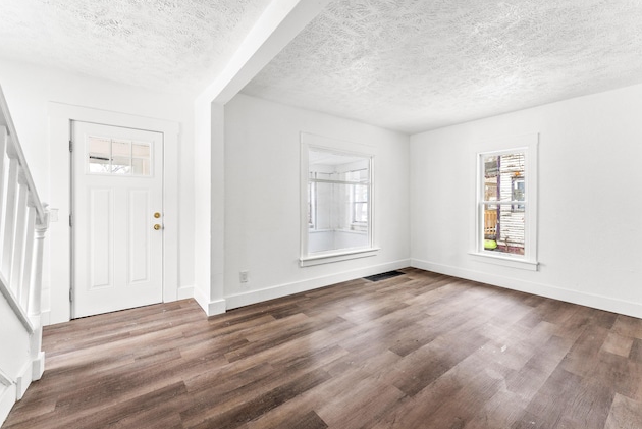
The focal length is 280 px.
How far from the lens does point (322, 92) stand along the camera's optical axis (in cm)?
319

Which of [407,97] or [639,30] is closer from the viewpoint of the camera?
[639,30]

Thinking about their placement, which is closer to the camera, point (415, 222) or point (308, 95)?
point (308, 95)

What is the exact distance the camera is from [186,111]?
3.34 meters

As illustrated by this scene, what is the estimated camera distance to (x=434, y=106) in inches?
144

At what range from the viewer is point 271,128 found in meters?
3.48

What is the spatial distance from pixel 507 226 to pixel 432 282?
146cm

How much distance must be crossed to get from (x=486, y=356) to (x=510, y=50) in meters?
2.52

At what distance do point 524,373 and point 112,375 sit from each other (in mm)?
2918

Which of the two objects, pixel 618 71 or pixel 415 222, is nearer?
pixel 618 71

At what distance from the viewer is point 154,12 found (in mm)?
1838

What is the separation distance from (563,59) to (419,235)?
3169 mm

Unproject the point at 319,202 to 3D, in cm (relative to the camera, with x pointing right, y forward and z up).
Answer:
(-4, 655, 29)

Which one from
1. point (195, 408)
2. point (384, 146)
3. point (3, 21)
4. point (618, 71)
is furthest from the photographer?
point (384, 146)

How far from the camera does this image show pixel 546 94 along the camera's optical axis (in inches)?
127

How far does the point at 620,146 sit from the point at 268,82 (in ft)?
12.9

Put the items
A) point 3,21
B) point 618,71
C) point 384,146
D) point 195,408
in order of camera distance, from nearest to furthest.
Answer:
point 195,408
point 3,21
point 618,71
point 384,146

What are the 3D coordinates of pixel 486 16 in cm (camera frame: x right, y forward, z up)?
(115, 191, 137)

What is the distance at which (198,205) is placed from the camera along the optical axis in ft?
10.9

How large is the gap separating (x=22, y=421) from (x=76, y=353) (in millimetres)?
768

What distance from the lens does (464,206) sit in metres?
4.43

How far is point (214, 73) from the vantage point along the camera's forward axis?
2693 mm

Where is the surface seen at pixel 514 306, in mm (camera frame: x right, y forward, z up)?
(2277, 3264, -1082)
